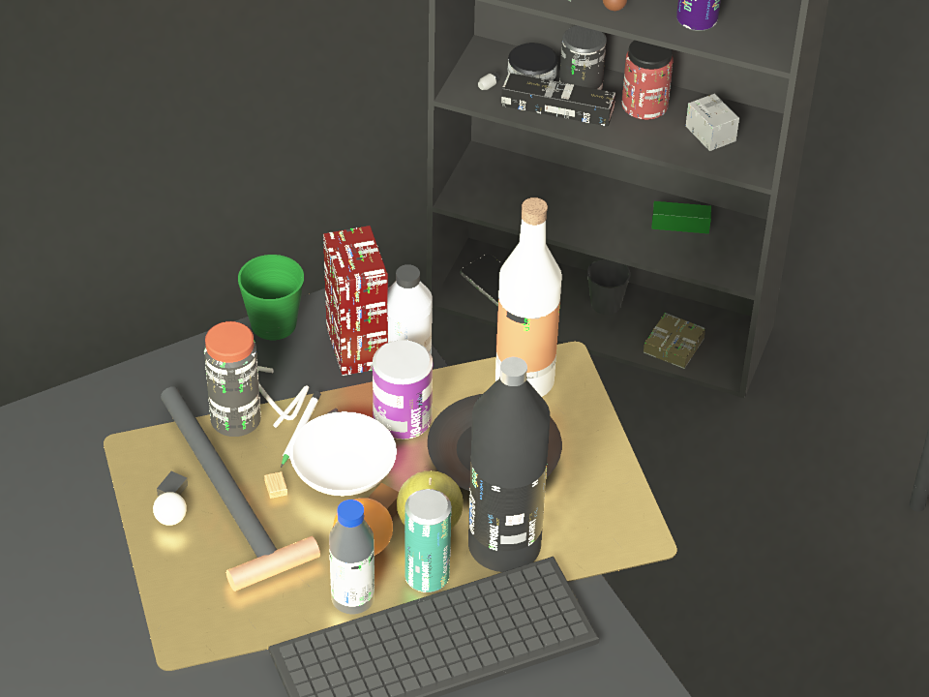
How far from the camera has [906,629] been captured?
3726mm

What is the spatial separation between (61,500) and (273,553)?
0.284m

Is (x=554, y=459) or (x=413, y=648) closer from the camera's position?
(x=413, y=648)

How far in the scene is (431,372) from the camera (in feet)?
9.153

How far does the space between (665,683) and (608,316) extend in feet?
5.418

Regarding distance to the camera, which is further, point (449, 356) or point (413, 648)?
point (449, 356)

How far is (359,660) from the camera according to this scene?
2.593 m

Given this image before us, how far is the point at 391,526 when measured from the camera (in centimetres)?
269.8

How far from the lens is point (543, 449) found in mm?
2576

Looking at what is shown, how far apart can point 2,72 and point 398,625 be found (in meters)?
2.376

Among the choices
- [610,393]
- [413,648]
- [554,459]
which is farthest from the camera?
[610,393]

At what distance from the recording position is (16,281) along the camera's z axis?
4240 millimetres

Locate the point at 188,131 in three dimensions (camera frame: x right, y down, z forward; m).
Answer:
(-0.551, -0.433, 4.541)

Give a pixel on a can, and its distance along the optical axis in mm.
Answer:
(427, 540), 2608 mm

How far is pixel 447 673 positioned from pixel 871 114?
2356 mm

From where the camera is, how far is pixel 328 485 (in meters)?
2.788

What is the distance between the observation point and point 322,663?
2.590 meters

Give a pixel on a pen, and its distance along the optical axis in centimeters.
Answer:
(302, 423), 285.0 centimeters

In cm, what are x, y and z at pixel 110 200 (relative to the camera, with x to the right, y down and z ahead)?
(-68.3, -28.5, 439.6)
